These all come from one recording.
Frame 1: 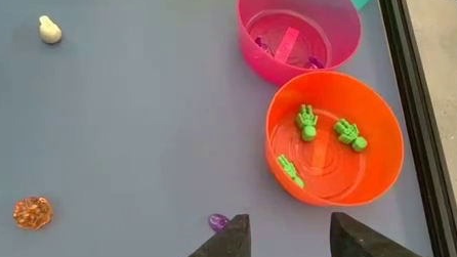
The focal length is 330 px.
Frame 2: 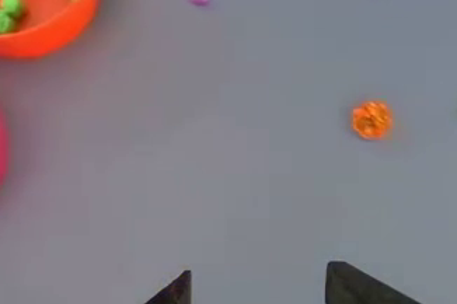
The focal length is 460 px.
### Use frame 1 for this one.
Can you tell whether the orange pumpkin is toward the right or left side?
left

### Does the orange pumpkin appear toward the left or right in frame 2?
right

